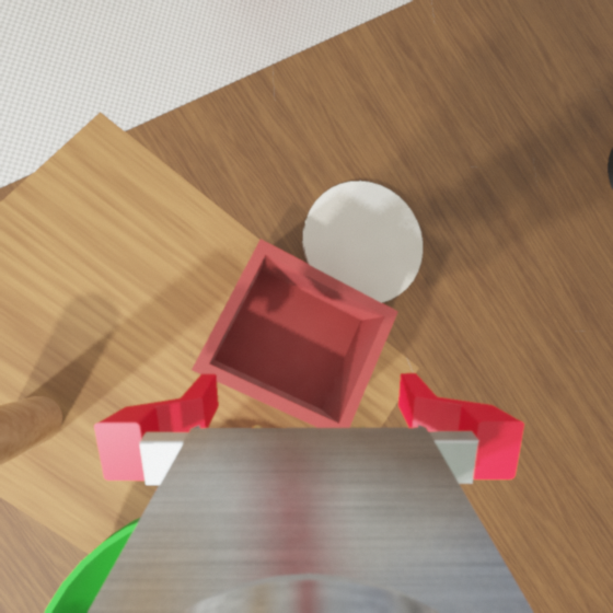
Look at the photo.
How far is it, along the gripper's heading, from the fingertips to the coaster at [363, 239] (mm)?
117 mm

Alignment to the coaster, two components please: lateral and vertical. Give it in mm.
right: 43 mm, up: 65 mm

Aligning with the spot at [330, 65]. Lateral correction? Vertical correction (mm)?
right: 18 mm, up: 202 mm

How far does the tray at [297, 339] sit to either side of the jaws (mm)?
left: 8 mm

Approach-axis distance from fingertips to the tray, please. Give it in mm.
80 mm

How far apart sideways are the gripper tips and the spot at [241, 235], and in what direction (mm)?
left: 49 mm

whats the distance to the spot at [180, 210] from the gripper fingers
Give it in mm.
159 mm

